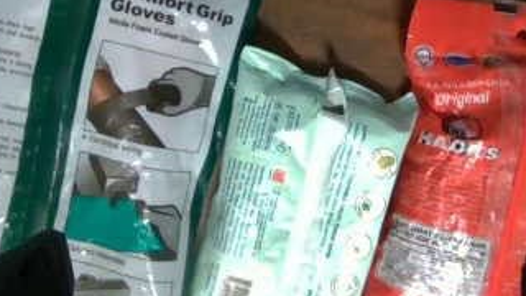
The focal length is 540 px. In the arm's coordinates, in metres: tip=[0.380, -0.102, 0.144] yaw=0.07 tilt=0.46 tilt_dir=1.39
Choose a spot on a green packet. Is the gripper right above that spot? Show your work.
Green packet: at (318, 135)
Where the gripper would land: (254, 150)
Error right in the picture ≈ 0.026 m
Error up in the picture ≈ 0.006 m
Picture right, in the arm's axes = (cos(yaw), sin(yaw)) = (cos(0.07), sin(0.07)) = (0.998, 0.070)
Picture up, in the arm's axes = (-sin(yaw), cos(yaw)) = (-0.070, 0.998)
Move = error right · picture right + error up · picture up = 0.026 · (0.998, 0.070) + 0.006 · (-0.070, 0.998) = (0.026, 0.008) m
Goal = tip + move = (0.380, -0.102) + (0.026, 0.008) = (0.406, -0.094) m
Distance to move = √(0.026² + 0.008²) = 0.027 m
Lined up (within 0.02 m)? 0.027 ≥ 0.02, so no
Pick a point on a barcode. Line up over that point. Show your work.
Barcode: at (234, 295)
Where the gripper would land: (254, 150)
Error right in the picture ≈ -0.008 m
Error up in the picture ≈ -0.064 m
Picture right, in the arm's axes = (cos(yaw), sin(yaw)) = (cos(0.07), sin(0.07)) = (0.998, 0.070)
Picture up, in the arm's axes = (-sin(yaw), cos(yaw)) = (-0.070, 0.998)
Move = error right · picture right + error up · picture up = -0.008 · (0.998, 0.070) + (-0.064) · (-0.070, 0.998) = (-0.004, -0.064) m
Goal = tip + move = (0.380, -0.102) + (-0.004, -0.064) = (0.376, -0.166) m
Distance to move = √((-0.004)² + (-0.064)²) = 0.064 m
Lined up already (within 0.02 m)? 0.064 ≥ 0.02, so no
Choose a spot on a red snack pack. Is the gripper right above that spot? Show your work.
Red snack pack: at (518, 66)
Where the gripper would land: (254, 150)
Error right in the picture ≈ 0.114 m
Error up in the picture ≈ 0.036 m
Picture right, in the arm's axes = (cos(yaw), sin(yaw)) = (cos(0.07), sin(0.07)) = (0.998, 0.070)
Picture up, in the arm's axes = (-sin(yaw), cos(yaw)) = (-0.070, 0.998)
Move = error right · picture right + error up · picture up = 0.114 · (0.998, 0.070) + 0.036 · (-0.070, 0.998) = (0.111, 0.044) m
Goal = tip + move = (0.380, -0.102) + (0.111, 0.044) = (0.491, -0.058) m
Distance to move = √(0.111² + 0.044²) = 0.119 m
Lined up (within 0.02 m)? 0.119 ≥ 0.02, so no
